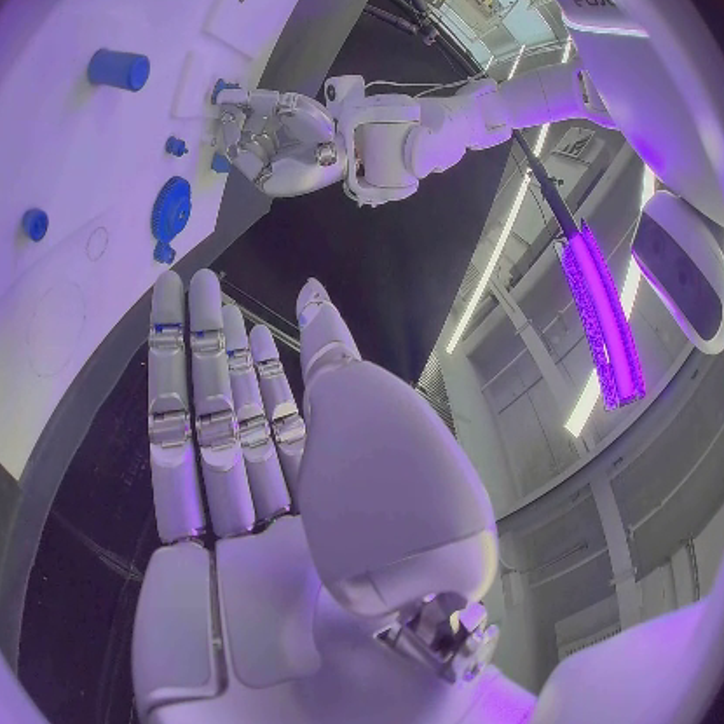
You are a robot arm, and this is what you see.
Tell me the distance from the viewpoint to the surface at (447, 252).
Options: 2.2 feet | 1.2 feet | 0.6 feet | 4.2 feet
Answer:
4.2 feet
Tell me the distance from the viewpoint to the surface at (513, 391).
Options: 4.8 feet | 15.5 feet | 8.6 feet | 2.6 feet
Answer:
8.6 feet
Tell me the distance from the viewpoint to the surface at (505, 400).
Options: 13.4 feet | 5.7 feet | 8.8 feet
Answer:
8.8 feet
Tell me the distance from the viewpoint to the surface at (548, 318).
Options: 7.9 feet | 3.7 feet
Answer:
7.9 feet
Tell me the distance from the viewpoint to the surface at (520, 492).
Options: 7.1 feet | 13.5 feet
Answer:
7.1 feet
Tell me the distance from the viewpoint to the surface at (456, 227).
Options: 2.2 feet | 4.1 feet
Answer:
4.1 feet
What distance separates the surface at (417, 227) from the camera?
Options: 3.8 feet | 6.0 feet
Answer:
3.8 feet
